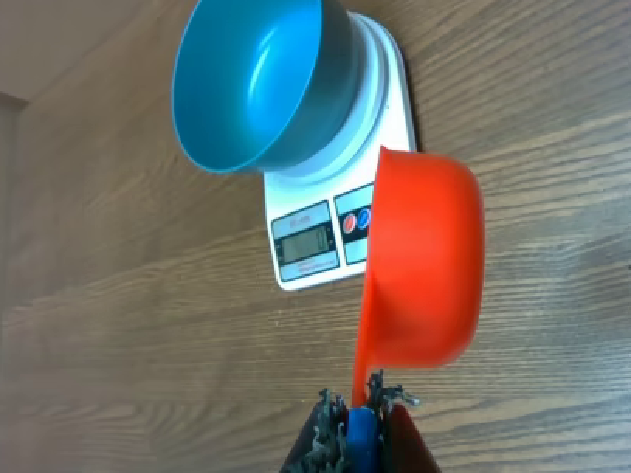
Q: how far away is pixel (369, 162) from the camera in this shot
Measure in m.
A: 0.377 metres
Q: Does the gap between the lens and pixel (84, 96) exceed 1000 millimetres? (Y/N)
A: N
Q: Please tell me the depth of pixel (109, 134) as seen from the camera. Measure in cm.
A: 74.1 centimetres
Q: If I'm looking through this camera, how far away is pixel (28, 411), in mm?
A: 800 millimetres
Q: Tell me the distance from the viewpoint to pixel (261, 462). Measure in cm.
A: 44.8 centimetres
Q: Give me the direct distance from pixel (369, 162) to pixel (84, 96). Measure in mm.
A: 610 millimetres
